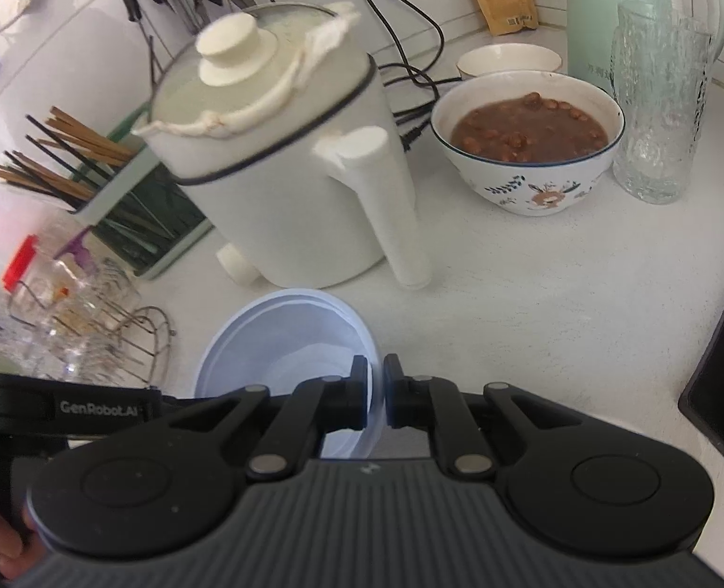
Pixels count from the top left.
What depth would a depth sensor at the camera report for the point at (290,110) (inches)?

6

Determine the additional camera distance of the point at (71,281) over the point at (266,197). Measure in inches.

3

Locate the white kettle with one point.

(291,176)

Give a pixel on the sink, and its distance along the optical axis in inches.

Can't see any sink.

